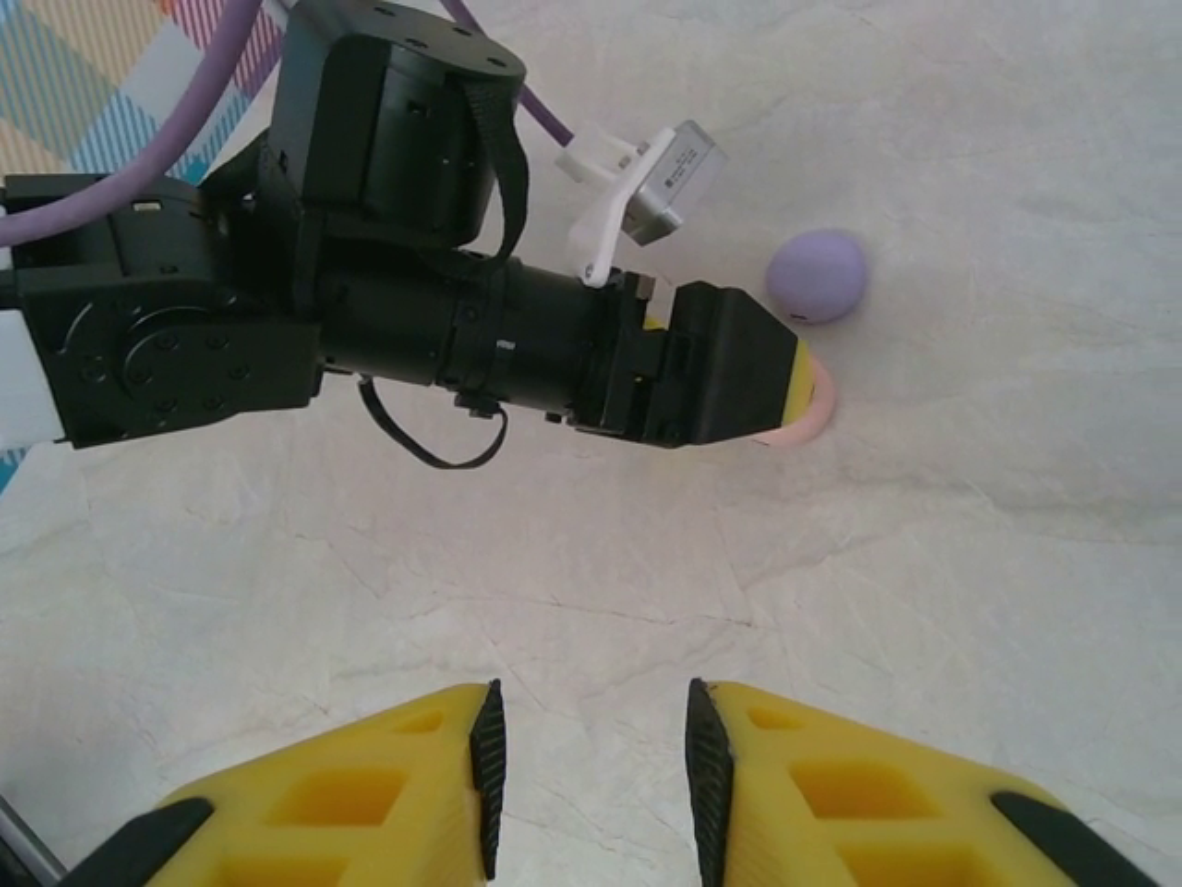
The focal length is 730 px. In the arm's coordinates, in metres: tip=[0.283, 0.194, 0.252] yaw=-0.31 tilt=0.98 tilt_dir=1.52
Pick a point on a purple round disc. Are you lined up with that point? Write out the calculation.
Purple round disc: pixel (819, 276)
Where the gripper would land if it went straight down: (807, 782)
Gap right in the picture ~ 0.040 m
Gap up in the picture ~ 0.230 m
Picture right, in the arm's axes = (cos(yaw), sin(yaw)) = (cos(-0.31), sin(-0.31)) = (0.952, -0.305)
Picture up, in the arm's axes = (-sin(yaw), cos(yaw)) = (0.305, 0.952)
Move = gap right * picture right + gap up * picture up = 0.040 * (0.952, -0.305) + 0.230 * (0.305, 0.952) = (0.108, 0.207) m
Target = tip + move = (0.283, 0.194) + (0.108, 0.207) = (0.391, 0.401) m
Length of the move = sqrt(0.108**2 + 0.207**2) = 0.233 m
Lined up (within 0.02 m)? 0.233 >= 0.02, so no
